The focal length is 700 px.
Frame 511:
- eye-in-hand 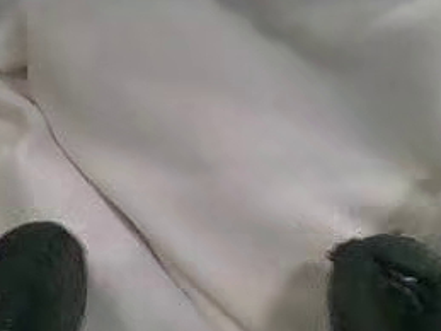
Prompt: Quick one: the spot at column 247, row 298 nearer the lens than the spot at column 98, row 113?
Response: yes

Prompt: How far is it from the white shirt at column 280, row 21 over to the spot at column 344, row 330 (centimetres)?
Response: 5.4

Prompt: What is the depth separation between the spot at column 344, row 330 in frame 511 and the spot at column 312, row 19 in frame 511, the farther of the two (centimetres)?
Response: 2.1

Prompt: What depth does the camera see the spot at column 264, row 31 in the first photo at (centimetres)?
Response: 12.4

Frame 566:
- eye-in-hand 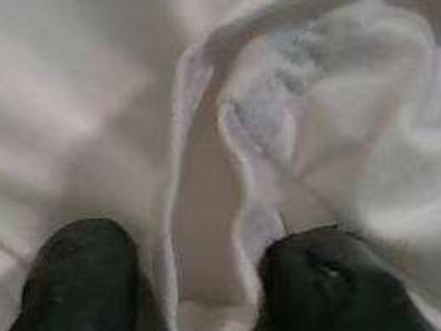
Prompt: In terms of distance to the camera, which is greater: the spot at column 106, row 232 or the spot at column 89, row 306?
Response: spot at column 106, row 232

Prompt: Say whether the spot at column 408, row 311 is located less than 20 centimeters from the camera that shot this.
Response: yes

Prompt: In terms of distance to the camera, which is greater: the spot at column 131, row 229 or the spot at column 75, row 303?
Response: spot at column 131, row 229

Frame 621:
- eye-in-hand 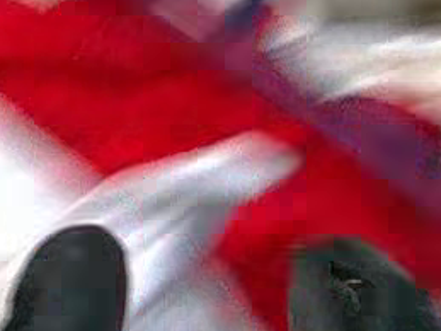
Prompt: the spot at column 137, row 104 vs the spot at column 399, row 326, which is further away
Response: spot at column 137, row 104

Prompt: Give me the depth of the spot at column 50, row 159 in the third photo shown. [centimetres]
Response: 29.5

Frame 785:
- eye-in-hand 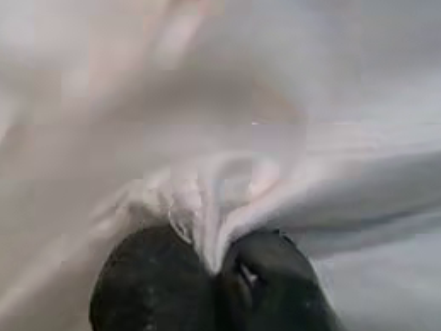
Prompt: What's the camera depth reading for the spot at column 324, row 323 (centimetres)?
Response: 7.0

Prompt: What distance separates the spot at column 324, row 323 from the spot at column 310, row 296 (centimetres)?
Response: 0.4

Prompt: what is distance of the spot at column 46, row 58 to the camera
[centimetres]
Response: 22.6

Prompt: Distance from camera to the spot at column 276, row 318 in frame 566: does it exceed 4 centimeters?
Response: yes

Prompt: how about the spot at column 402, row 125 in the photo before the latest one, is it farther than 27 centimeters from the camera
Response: yes

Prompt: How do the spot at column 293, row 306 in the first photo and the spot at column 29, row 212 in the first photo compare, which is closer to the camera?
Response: spot at column 293, row 306 in the first photo

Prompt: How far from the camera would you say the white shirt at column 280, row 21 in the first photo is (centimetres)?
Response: 12.3

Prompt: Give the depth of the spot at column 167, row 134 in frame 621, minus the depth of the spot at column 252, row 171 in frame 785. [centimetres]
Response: 21.7

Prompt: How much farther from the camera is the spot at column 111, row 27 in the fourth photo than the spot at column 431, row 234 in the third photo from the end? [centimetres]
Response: 12.6

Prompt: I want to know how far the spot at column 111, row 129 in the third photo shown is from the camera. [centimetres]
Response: 31.7

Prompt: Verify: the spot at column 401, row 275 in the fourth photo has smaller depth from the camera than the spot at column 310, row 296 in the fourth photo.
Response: no

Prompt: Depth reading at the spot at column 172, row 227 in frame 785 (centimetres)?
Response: 8.8

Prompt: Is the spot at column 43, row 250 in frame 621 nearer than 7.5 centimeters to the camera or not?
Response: no

